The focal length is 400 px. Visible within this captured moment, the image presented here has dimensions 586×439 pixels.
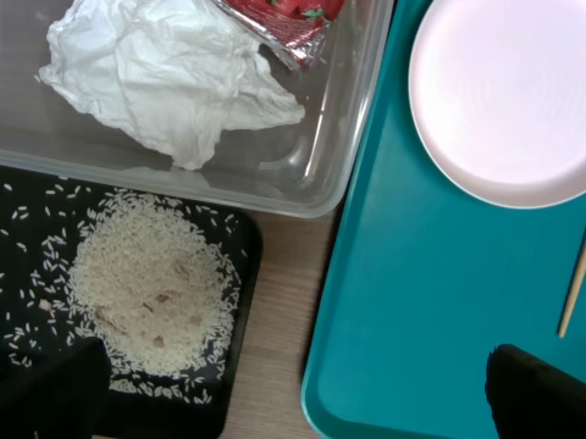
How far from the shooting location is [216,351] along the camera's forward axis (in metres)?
0.324

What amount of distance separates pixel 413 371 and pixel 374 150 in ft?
0.622

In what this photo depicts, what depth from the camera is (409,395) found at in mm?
339

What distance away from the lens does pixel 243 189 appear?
277mm

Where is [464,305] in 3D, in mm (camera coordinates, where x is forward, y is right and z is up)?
(327, 143, -72)

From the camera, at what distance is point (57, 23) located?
0.262m

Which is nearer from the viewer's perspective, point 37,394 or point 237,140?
point 37,394

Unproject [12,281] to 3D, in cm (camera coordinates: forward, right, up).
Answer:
(30.8, -21.7, -4.8)

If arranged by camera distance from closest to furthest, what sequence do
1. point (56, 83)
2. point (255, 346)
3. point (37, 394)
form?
point (37, 394)
point (56, 83)
point (255, 346)

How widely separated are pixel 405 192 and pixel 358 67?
0.136m

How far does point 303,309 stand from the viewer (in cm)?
32.4

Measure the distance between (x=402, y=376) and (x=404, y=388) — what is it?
12 millimetres

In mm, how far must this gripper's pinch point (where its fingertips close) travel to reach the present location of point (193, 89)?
215

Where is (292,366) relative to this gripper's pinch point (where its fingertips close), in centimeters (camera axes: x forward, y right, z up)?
(23.7, -0.1, -8.9)

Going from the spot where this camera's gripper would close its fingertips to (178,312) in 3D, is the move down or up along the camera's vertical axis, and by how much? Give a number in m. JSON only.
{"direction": "down", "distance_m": 0.040}

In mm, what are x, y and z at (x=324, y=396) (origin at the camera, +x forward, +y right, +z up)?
(335, 27, -151)

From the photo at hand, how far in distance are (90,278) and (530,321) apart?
1.188ft

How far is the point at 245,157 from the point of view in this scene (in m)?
0.298

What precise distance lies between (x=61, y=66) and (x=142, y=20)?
0.063m

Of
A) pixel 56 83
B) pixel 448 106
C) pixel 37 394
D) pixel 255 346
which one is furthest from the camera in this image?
pixel 255 346

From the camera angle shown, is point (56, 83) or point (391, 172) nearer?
point (56, 83)

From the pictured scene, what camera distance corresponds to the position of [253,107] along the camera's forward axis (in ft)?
0.899

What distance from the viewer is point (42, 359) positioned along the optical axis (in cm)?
31.9

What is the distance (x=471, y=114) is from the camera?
0.301 m

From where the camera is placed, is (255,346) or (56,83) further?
(255,346)

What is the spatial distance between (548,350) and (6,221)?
0.454m

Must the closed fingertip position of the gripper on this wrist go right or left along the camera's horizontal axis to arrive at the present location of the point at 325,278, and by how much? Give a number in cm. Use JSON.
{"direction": "right", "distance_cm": 2.5}
